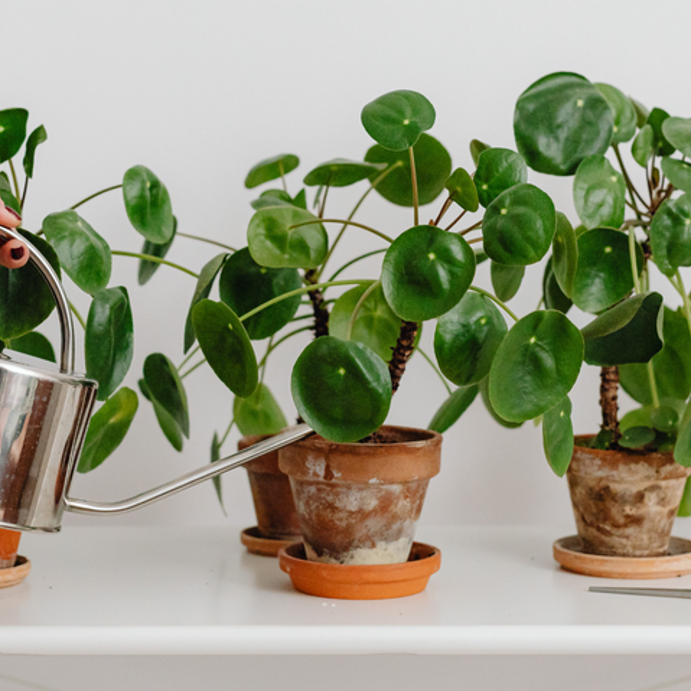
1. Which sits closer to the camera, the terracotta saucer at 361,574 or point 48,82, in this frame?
the terracotta saucer at 361,574
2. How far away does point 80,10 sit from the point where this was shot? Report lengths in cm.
138.2 cm
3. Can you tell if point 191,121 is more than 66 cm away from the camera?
yes
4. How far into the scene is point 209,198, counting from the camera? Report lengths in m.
1.388 m
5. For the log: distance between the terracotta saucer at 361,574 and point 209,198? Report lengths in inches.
17.1 in
